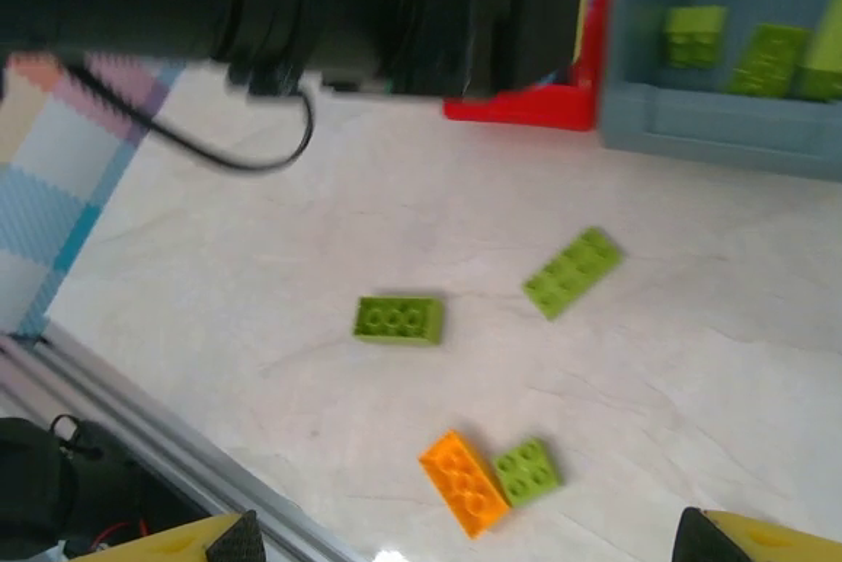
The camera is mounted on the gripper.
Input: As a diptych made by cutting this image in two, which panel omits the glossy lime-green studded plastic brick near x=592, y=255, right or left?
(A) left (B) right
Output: A
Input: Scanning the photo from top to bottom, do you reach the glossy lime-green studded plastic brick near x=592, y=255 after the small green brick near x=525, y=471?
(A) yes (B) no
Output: B
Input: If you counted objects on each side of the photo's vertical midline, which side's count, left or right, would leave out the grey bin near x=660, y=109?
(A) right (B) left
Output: B
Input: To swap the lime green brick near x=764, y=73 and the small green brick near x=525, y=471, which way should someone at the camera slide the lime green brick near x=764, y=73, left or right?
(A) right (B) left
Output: B
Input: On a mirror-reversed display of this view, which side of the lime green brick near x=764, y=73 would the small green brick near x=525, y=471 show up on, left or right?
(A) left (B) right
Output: B
